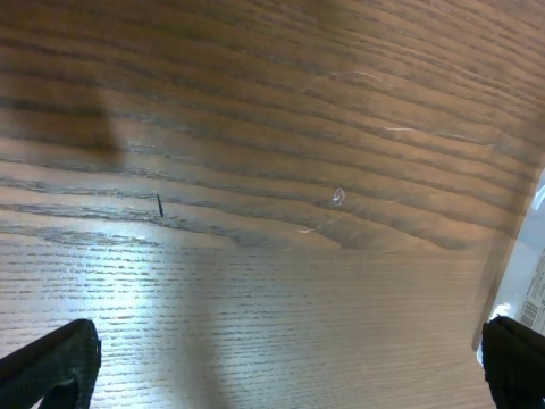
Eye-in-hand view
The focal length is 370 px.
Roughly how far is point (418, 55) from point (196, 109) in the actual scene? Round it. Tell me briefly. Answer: Somewhere around 11 centimetres.
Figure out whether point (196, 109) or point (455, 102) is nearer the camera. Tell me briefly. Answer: Point (196, 109) is the nearer one.
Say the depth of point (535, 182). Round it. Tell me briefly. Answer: About 24 centimetres from the camera.
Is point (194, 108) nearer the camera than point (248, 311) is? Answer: Yes.
